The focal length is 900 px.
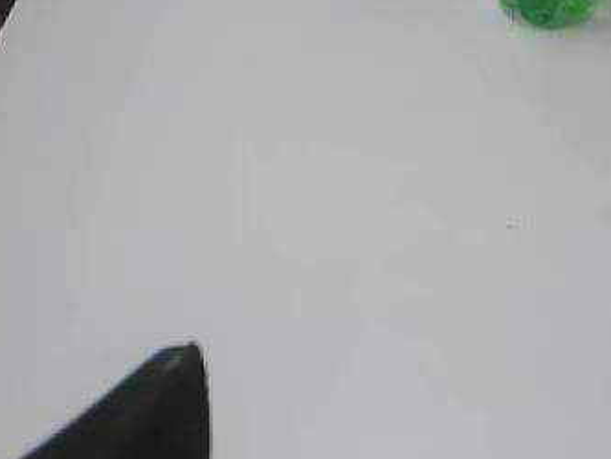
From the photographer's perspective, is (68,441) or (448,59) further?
(448,59)

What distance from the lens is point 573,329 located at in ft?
1.365

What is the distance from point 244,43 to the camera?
0.590m

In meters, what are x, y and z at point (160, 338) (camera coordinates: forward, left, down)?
(0.449, 0.068, 0.052)

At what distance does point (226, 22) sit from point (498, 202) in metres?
0.240

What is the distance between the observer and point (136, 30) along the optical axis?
2.012 feet

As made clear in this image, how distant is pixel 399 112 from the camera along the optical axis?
52.9 centimetres

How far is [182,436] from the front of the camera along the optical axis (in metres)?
0.112

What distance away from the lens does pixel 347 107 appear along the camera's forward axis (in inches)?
21.13

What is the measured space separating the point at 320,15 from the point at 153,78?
116mm

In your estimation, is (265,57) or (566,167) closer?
(566,167)

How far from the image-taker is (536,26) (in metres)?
0.561

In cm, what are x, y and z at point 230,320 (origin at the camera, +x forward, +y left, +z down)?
(45.0, 3.6, 4.4)

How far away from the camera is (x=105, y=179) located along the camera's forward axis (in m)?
0.525

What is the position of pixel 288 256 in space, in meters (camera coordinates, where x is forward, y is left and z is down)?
(0.470, 0.008, 0.014)

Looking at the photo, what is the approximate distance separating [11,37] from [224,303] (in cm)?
28.0

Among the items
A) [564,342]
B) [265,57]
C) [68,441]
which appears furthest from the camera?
[265,57]

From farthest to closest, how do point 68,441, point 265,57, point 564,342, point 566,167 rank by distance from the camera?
point 265,57
point 566,167
point 564,342
point 68,441

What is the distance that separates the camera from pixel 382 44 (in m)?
0.571

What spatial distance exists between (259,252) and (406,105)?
132 mm

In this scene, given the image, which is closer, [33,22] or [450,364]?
[450,364]

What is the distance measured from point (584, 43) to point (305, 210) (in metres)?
0.213

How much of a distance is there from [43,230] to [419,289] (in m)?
0.206
